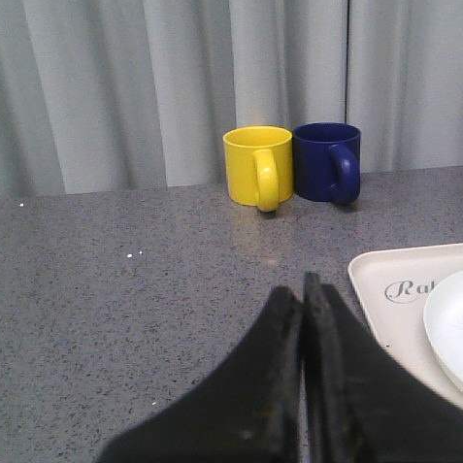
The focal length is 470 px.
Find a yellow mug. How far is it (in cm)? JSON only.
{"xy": [257, 151], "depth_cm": 56.7}
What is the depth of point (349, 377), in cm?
7.5
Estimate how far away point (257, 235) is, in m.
0.54
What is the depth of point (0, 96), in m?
0.64
